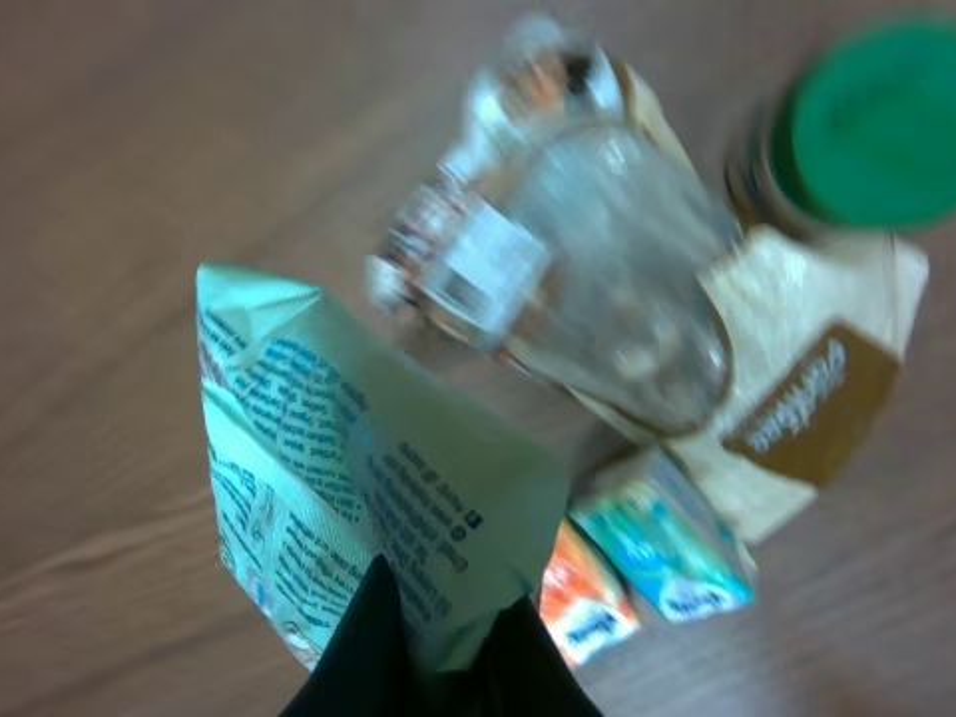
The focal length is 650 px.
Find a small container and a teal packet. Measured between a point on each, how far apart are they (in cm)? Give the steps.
Small container: pixel (877, 150), depth ≈ 20.5 cm
Teal packet: pixel (664, 538), depth ≈ 27.5 cm
Offset in the image plane ≈ 15.1 cm
Depth offset = 27.5 - 20.5 = 7.0 cm
Distance = √(offset in the image plane² + depth offset²) = √(15.1² + 7.0²) = 16.6 cm
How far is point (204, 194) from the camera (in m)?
0.319
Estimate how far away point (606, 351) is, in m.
0.280
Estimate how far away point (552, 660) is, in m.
0.067
